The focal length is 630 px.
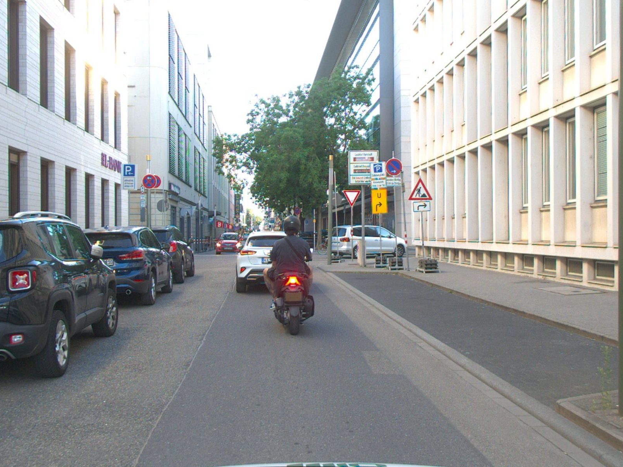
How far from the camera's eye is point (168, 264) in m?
15.3

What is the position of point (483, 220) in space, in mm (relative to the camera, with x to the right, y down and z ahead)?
(5631, -413, 20700)

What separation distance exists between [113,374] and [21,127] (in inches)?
501

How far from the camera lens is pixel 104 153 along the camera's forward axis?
26.2 metres

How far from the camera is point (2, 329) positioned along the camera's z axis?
19.5 ft

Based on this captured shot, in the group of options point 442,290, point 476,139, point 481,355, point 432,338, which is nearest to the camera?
point 481,355

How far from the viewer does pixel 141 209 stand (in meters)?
42.9

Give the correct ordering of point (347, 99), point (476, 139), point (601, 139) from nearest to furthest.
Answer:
point (601, 139)
point (476, 139)
point (347, 99)

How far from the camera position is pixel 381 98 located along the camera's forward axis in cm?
5030

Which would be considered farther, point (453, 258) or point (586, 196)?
point (453, 258)

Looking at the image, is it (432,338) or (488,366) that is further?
(432,338)

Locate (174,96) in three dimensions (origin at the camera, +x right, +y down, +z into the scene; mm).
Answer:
(-10300, -9786, 46955)

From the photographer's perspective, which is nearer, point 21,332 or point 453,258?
point 21,332

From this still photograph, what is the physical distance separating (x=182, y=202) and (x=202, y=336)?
143 feet

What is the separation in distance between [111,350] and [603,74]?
38.0ft

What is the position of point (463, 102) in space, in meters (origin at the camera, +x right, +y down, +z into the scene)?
(5.60, -4.61, 23.23)

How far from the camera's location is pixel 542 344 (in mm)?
8328

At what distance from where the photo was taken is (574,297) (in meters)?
12.5

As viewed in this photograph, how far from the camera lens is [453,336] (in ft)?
29.9

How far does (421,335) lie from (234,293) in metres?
6.96

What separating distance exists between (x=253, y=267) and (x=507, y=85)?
1000 cm

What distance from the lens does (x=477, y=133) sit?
21.9 m

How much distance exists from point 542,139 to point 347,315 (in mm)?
8257
